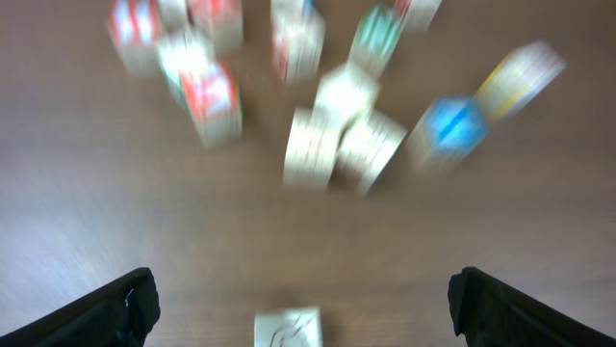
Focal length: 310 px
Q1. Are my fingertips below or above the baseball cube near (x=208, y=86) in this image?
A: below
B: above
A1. A

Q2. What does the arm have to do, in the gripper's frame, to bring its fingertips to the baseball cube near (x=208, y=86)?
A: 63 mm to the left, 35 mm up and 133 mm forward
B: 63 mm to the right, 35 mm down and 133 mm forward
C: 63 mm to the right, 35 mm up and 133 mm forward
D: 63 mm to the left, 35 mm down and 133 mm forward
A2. A

